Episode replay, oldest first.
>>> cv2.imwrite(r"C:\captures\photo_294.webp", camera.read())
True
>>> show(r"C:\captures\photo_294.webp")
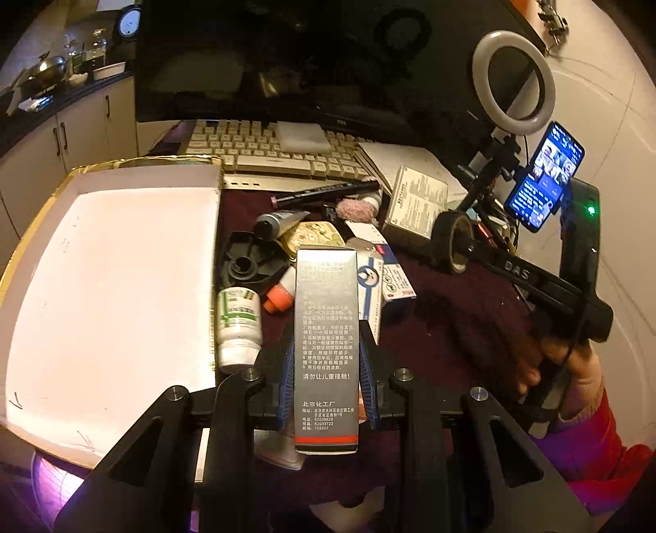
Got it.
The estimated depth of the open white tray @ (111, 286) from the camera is 6.4in.
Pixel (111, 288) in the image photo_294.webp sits 6.3in from the camera.
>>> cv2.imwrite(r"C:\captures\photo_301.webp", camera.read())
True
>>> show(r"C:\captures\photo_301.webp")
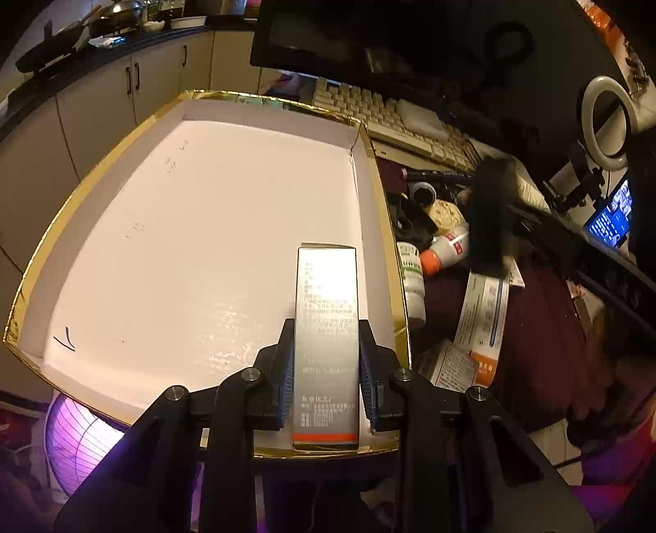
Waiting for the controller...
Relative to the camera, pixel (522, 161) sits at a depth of 15.9in.
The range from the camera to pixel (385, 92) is 13.3in.
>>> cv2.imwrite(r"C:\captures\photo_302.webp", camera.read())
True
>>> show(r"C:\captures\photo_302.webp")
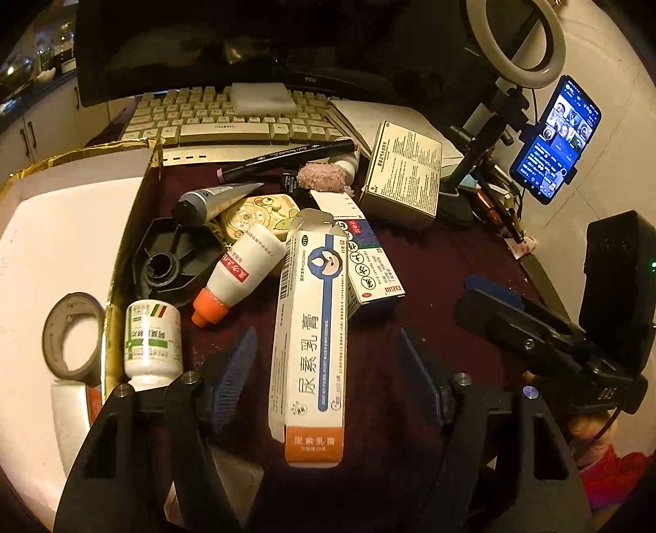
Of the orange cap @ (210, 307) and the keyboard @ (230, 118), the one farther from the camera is the keyboard.
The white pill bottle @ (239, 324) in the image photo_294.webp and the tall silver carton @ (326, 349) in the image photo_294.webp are 3.3in apart.
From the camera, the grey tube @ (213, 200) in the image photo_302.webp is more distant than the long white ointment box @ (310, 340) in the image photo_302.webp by 0.9in.
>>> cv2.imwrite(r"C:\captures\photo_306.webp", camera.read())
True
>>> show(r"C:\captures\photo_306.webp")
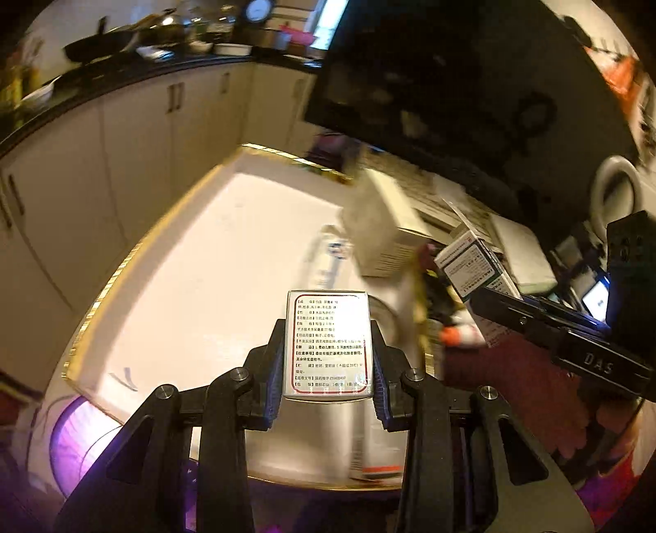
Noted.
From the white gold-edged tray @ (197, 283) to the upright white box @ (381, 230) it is 6.8in.
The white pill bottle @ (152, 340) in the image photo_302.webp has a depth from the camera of 3.8in.
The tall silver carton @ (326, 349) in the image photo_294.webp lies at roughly 3.9in from the camera.
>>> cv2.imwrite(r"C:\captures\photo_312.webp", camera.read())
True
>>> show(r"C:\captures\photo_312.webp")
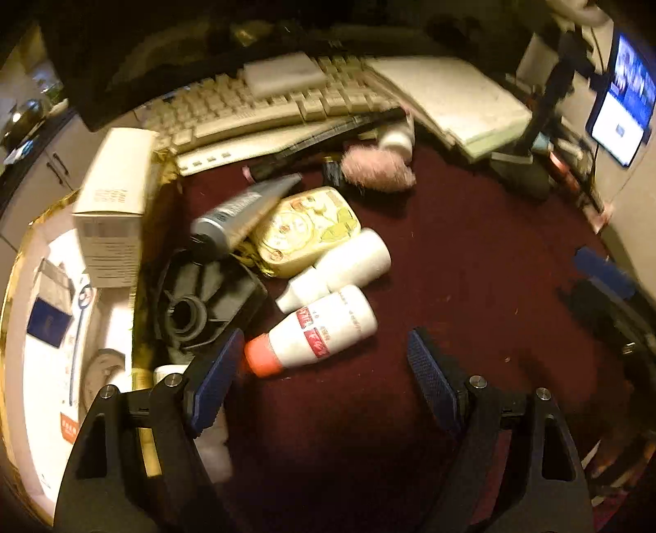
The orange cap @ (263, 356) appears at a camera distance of 4.2in.
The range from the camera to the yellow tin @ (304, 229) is 5.8in.
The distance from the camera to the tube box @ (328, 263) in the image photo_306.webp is 9.0in.
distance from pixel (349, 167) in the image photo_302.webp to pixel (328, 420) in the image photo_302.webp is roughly 9.0in
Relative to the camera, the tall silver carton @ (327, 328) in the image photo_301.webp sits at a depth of 4.0in.
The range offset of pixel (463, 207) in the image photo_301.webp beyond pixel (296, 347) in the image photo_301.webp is 6.7in.
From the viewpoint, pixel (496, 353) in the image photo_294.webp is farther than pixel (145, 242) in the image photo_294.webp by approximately 1.5in.
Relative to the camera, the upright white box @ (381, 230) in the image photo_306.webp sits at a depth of 9.2in.
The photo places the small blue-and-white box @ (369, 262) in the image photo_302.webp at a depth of 6.4in.
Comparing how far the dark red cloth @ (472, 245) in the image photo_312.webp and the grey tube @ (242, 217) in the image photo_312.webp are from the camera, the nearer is the grey tube.
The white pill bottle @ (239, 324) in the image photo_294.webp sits 6.2in from the camera.
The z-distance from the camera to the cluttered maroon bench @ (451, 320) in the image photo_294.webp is 10.1in.
